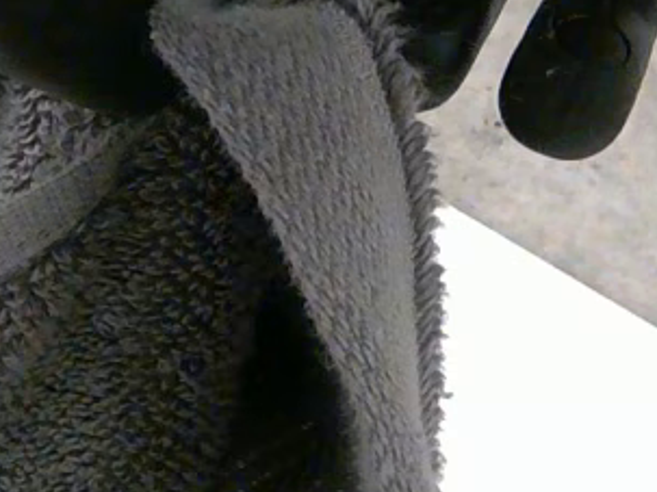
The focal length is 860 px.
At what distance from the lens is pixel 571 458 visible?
19.48 inches

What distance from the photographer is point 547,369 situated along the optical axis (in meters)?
0.559

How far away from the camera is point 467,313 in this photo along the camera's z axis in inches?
22.61

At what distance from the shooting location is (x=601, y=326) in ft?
2.082

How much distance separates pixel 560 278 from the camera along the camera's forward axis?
671 millimetres

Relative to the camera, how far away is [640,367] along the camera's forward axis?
1.985 ft
